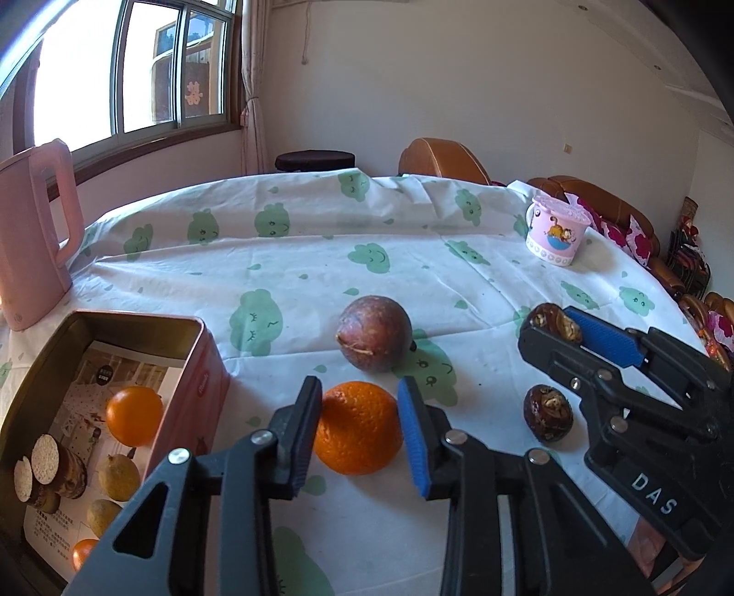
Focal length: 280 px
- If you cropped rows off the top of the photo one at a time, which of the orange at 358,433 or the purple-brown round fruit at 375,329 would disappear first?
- the purple-brown round fruit
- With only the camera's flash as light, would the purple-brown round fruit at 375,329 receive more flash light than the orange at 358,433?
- no
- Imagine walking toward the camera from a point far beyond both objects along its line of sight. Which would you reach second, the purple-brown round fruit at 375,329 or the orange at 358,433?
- the orange
